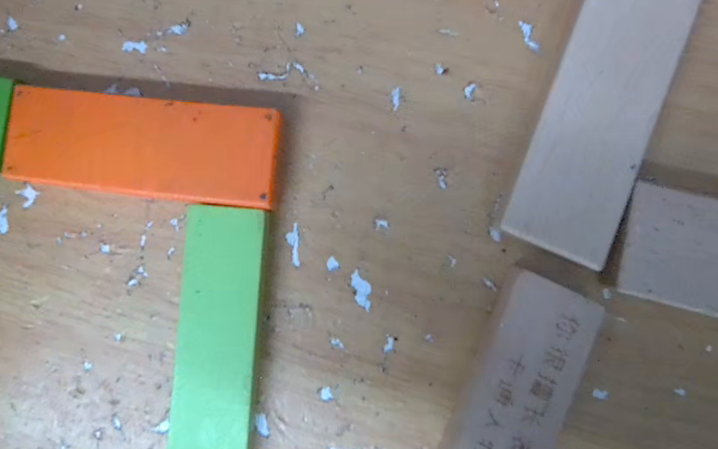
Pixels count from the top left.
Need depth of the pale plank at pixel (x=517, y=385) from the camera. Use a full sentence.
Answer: The depth at the pale plank at pixel (x=517, y=385) is 17.5 cm.
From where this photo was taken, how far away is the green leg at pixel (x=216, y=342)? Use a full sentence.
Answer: Measured from the camera, the green leg at pixel (x=216, y=342) is 17.9 cm away.
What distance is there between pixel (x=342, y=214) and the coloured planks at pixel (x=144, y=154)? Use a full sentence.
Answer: Pixel (x=342, y=214) and the coloured planks at pixel (x=144, y=154) sit about 6.5 cm from each other.
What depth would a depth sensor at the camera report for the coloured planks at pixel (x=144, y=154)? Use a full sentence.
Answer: The distance between the lens and the coloured planks at pixel (x=144, y=154) is 17.8 cm.
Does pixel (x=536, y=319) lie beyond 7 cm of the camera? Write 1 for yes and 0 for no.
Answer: 1
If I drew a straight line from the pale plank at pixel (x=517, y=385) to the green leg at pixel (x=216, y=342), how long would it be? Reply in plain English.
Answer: Straight-line distance, the pale plank at pixel (x=517, y=385) to the green leg at pixel (x=216, y=342): 8.6 cm.
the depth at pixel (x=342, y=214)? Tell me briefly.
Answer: The z-distance from the camera to pixel (x=342, y=214) is 19.0 cm.
